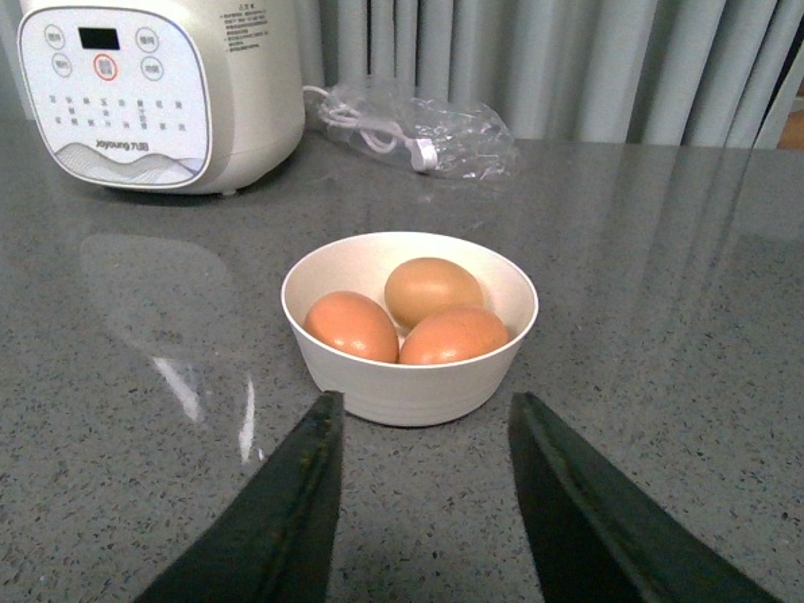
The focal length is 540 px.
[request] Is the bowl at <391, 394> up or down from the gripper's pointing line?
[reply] down
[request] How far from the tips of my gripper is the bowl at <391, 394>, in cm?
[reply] 11.8
